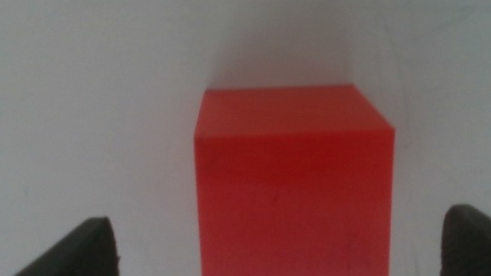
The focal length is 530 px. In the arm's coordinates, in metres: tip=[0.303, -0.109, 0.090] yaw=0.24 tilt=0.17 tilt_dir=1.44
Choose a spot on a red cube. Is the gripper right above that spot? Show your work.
Red cube: pixel (291, 201)
Going straight down, the gripper lands at: (285, 226)
Offset right in the picture ≈ 0.002 m
Offset up in the picture ≈ 0.007 m
Picture right, in the arm's axes = (cos(yaw), sin(yaw)) = (cos(0.24), sin(0.24)) = (0.971, 0.238)
Picture up, in the arm's axes = (-sin(yaw), cos(yaw)) = (-0.238, 0.971)
Move = offset right × picture right + offset up × picture up = 0.002 × (0.971, 0.238) + 0.007 × (-0.238, 0.971) = (0.000, 0.007) m
New position = tip + move = (0.303, -0.109) + (0.000, 0.007) = (0.303, -0.102) m
Length of the move = √(0.000² + 0.007²) = 0.007 m
Lined up (within 0.02 m)? 0.007 < 0.02, so yes
